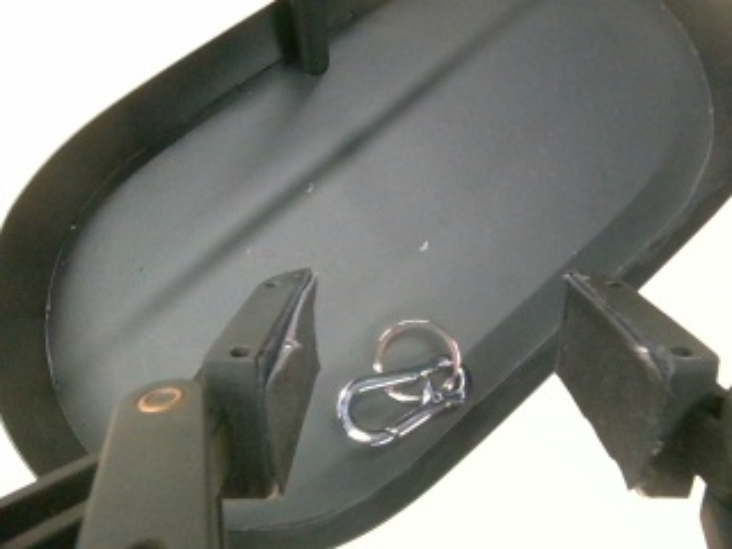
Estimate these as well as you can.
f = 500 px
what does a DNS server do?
translates domain names to IP addresses
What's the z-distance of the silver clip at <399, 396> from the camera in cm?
17.6
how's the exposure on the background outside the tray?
It's blown out to nearly pure white.
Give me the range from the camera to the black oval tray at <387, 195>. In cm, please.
19.2
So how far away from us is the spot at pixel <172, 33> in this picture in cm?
19.9
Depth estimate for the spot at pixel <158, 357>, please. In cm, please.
17.5
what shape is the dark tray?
long oval with rounded ends
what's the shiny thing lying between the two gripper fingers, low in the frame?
It's a silver carabiner-style clip with a metal key ring attached.
